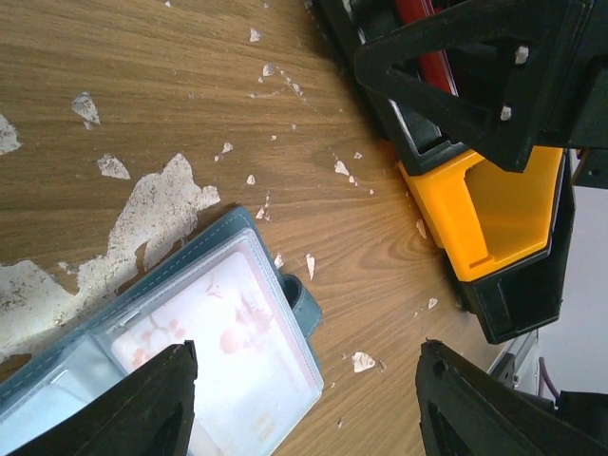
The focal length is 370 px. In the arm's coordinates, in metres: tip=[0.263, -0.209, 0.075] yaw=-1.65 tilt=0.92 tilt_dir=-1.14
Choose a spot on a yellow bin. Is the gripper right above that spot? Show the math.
Yellow bin: at (486, 214)
Where the gripper would land: (191, 327)
Offset right in the picture ≈ 0.262 m
Offset up in the picture ≈ 0.037 m
Picture right, in the arm's axes = (cos(yaw), sin(yaw)) = (cos(-1.65), sin(-1.65)) = (-0.079, -0.997)
Picture up, in the arm's axes = (-sin(yaw), cos(yaw)) = (0.997, -0.079)
Move = offset right × picture right + offset up × picture up = 0.262 × (-0.079, -0.997) + 0.037 × (0.997, -0.079) = (0.016, -0.264) m
New position = tip + move = (0.263, -0.209) + (0.016, -0.264) = (0.279, -0.473) m
Distance to move = √(0.016² + (-0.264)²) = 0.264 m
Lined up (within 0.02 m)? 0.264 ≥ 0.02, so no
